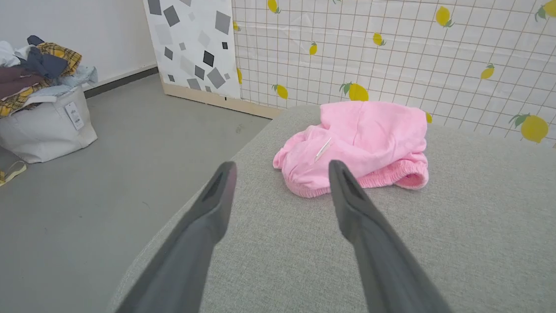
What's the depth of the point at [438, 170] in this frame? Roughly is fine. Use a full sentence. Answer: From the lens, the point at [438, 170] is about 0.34 m away.
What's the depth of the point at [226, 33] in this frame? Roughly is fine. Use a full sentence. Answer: From the lens, the point at [226, 33] is about 1.08 m away.
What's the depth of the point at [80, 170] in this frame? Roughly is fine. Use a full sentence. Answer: From the lens, the point at [80, 170] is about 0.94 m away.
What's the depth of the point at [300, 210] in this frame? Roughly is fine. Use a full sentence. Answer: From the lens, the point at [300, 210] is about 0.29 m away.
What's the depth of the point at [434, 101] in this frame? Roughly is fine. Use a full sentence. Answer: From the lens, the point at [434, 101] is about 0.89 m away.
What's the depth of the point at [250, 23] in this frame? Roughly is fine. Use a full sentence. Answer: From the lens, the point at [250, 23] is about 1.01 m away.
